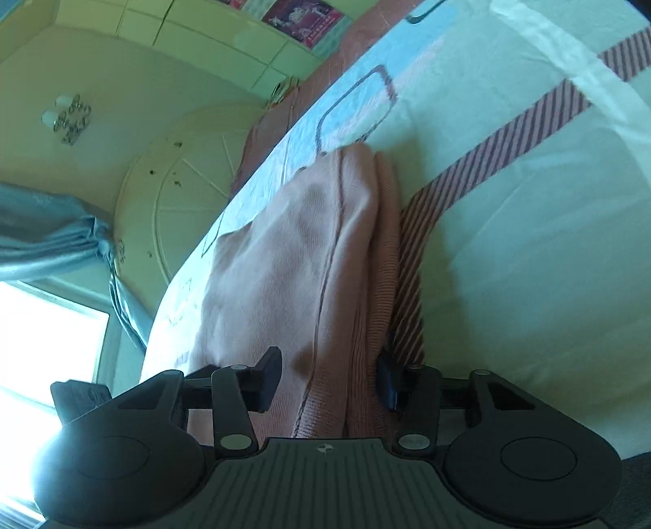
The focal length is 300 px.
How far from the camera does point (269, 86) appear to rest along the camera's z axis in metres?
2.089

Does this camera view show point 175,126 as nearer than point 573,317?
No

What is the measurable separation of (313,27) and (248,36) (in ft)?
1.587

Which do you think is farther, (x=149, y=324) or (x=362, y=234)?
(x=149, y=324)

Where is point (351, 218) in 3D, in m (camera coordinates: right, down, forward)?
(0.013, -0.032, 0.154)

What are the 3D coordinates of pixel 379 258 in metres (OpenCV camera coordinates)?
(0.026, -0.012, 0.150)

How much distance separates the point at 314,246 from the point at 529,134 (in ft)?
0.408

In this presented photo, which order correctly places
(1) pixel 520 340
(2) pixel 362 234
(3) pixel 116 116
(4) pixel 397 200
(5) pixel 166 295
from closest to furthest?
(1) pixel 520 340, (2) pixel 362 234, (4) pixel 397 200, (5) pixel 166 295, (3) pixel 116 116

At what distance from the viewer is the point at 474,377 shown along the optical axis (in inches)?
3.21

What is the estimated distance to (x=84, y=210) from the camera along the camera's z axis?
979 mm

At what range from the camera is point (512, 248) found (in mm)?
103

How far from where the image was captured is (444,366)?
117 millimetres

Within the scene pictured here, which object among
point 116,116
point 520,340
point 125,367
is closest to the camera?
point 520,340

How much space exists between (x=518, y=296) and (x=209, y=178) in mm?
1781

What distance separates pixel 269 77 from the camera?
200.0 centimetres

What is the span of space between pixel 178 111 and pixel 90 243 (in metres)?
1.127

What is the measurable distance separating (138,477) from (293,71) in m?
2.562

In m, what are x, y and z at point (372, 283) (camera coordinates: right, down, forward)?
(0.022, 0.001, 0.143)

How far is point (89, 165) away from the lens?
1.160 metres

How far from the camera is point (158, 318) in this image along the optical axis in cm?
88.9

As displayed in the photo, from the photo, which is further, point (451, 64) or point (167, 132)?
point (167, 132)

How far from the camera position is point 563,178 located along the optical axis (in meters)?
0.087

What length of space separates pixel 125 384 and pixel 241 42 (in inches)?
92.26
